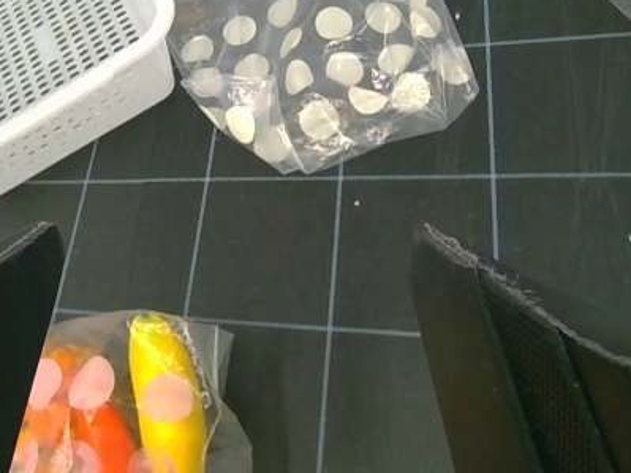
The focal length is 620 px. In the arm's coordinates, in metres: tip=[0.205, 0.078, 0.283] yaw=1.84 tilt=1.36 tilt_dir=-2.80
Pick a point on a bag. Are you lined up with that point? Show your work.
Bag: pixel (133, 453)
Spot straight below the gripper: (378, 392)
Error right in the picture ≈ -0.109 m
Error up in the picture ≈ -0.038 m
Picture right, in the arm's axes = (cos(yaw), sin(yaw)) = (cos(1.84), sin(1.84)) = (-0.266, 0.964)
Picture up, in the arm's axes = (-sin(yaw), cos(yaw)) = (-0.964, -0.266)
Move = error right × picture right + error up × picture up = -0.109 × (-0.266, 0.964) + (-0.038) × (-0.964, -0.266) = (0.066, -0.095) m
Goal = tip + move = (0.205, 0.078) + (0.066, -0.095) = (0.271, -0.017) m
Distance to move = √(0.066² + (-0.095)²) = 0.116 m
Lined up (within 0.02 m)? 0.116 ≥ 0.02, so no
